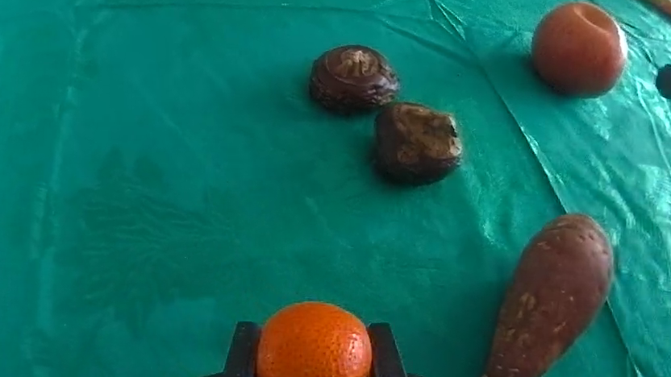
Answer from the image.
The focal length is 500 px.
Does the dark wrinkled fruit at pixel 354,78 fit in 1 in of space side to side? no
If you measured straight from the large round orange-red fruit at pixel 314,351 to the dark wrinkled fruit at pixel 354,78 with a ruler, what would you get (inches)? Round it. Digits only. 6
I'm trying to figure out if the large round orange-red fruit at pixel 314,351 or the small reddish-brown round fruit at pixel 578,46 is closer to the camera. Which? large round orange-red fruit
